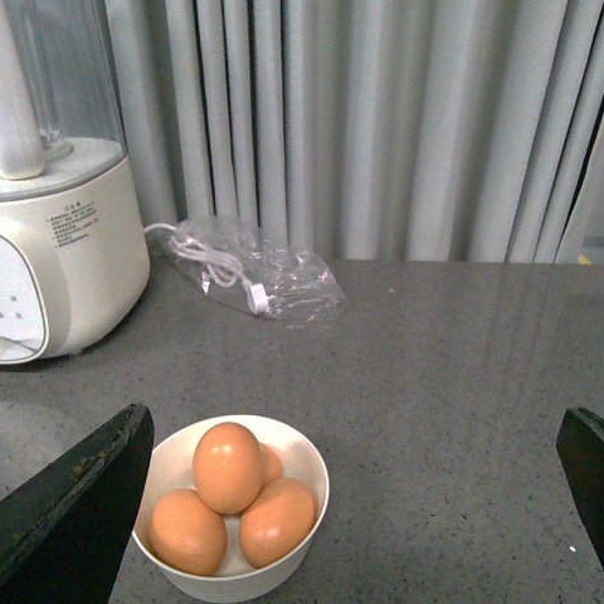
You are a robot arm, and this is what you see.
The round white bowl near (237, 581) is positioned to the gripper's left.
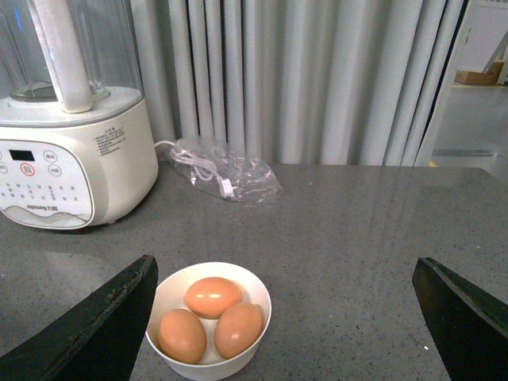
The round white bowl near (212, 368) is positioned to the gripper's left.
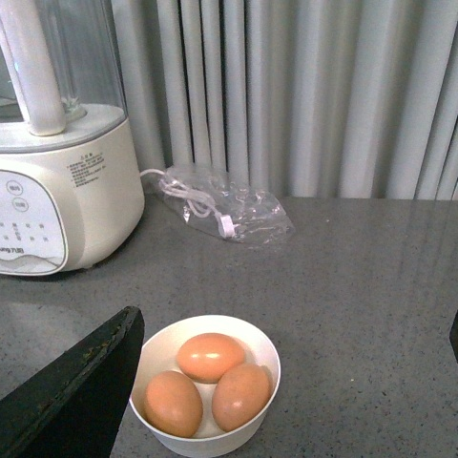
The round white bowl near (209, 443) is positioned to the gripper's left.
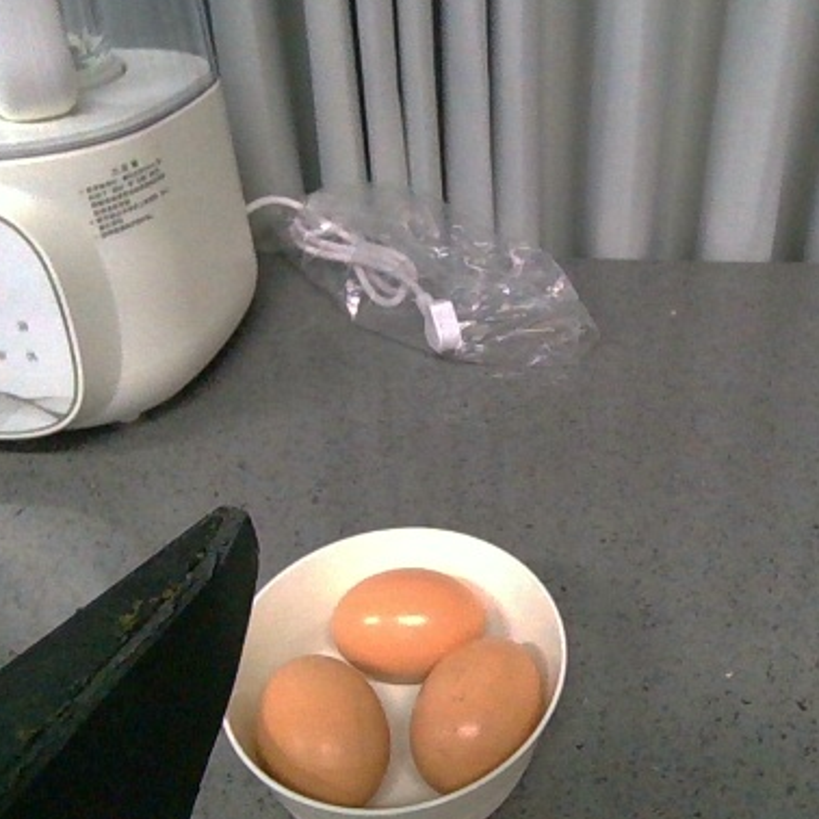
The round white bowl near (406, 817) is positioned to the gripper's left.
